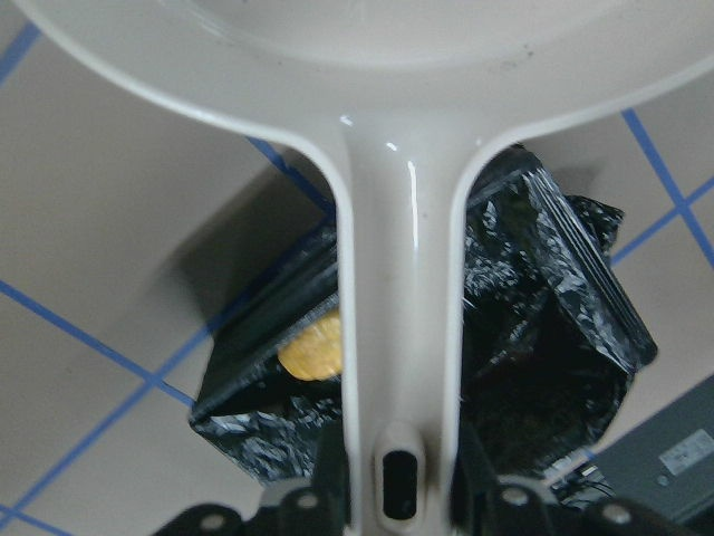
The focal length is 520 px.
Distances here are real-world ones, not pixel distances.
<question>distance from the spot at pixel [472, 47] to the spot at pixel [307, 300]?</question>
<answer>about 24.6 centimeters</answer>
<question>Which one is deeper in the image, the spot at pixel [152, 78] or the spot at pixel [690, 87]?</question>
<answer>the spot at pixel [690, 87]</answer>
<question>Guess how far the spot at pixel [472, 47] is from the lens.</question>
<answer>about 16.6 centimeters</answer>
